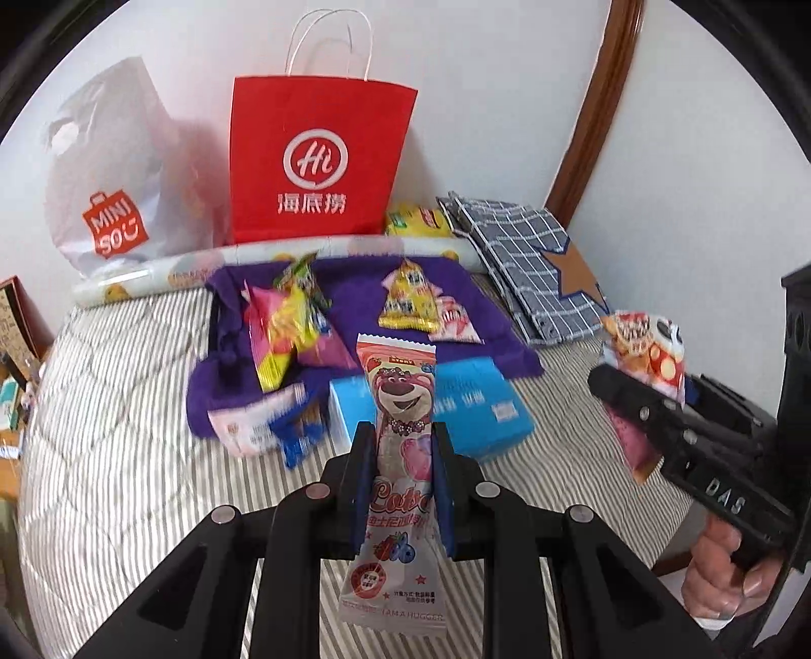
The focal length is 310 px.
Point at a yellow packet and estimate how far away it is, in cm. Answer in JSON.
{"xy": [409, 307], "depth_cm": 35.0}
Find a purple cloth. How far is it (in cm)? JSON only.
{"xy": [223, 380], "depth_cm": 24.2}
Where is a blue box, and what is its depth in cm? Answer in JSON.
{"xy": [480, 406], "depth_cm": 24.1}
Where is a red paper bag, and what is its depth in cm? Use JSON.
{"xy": [317, 147], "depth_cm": 32.0}
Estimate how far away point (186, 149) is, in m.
0.287
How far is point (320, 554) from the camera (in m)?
0.062
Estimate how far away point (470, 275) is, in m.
0.509
